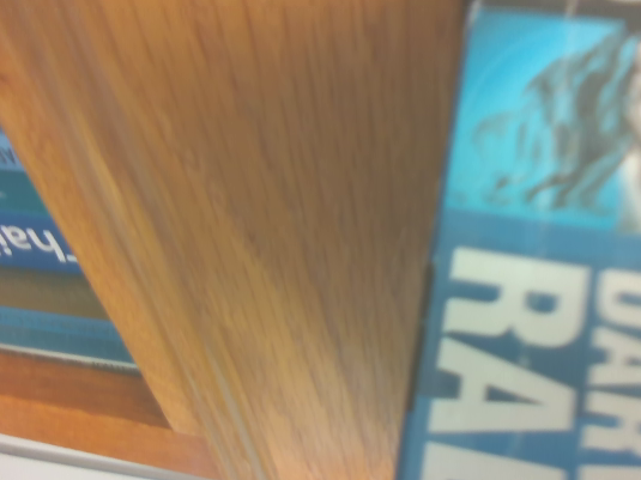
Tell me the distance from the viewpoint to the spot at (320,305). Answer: 0.147 meters
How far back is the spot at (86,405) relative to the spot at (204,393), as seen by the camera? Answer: 0.055 meters
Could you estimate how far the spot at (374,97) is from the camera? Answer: 0.105 meters
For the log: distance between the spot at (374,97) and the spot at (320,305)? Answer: 0.055 meters
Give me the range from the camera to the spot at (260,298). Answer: 0.153 meters
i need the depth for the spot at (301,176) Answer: 0.123 meters
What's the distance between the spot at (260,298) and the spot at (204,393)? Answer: 0.066 meters
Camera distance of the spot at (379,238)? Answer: 0.127 meters
